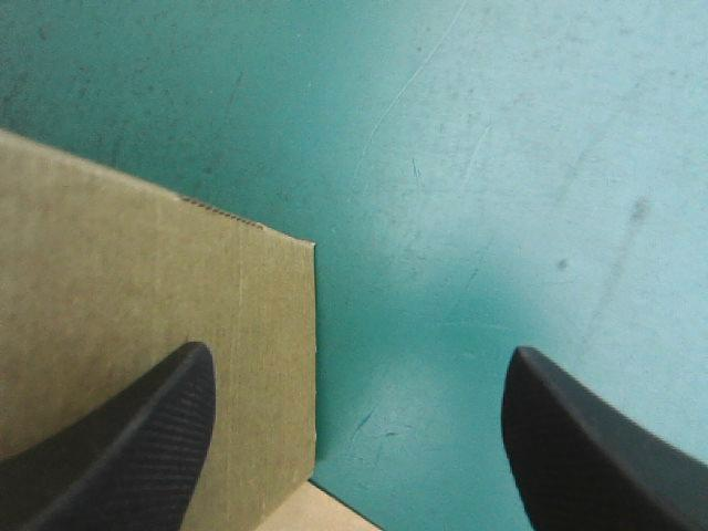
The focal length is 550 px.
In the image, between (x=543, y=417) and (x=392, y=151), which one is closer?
(x=543, y=417)

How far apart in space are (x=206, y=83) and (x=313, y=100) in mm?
58

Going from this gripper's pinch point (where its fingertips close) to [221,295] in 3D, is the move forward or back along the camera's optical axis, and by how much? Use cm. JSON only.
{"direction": "forward", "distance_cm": 4.2}

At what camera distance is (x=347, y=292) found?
258 mm

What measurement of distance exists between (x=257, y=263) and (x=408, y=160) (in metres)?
0.097

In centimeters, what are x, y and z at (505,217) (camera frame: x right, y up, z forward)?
(6.8, 1.0, 24.4)

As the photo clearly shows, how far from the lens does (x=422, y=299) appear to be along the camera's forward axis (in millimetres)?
250

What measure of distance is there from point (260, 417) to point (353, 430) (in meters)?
0.074

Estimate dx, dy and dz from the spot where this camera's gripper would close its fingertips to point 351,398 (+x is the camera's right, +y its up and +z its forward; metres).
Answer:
(-0.002, -0.042, 0.133)

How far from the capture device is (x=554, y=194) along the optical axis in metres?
0.240

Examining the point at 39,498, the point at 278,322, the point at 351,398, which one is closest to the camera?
the point at 39,498

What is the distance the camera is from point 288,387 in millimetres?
223

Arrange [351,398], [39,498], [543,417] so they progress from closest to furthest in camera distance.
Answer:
[39,498] → [543,417] → [351,398]

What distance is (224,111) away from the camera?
0.903 ft

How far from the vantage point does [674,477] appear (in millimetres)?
72

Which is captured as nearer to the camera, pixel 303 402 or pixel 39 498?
pixel 39 498

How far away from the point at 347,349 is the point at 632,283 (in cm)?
12.7

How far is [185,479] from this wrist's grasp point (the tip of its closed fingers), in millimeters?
40

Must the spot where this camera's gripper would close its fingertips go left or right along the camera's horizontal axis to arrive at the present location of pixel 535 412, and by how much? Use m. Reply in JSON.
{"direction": "right", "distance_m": 0.033}

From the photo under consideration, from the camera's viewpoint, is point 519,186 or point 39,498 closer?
point 39,498

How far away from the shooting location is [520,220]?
0.243 metres

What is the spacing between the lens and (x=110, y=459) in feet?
0.247

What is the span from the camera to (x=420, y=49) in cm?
25.5

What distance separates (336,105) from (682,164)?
152 millimetres

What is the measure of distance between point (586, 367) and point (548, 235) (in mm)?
59

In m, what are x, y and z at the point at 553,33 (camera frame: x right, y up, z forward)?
(0.088, 0.091, 0.243)

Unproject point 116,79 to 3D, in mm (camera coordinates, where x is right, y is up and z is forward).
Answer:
(-124, 84, 289)
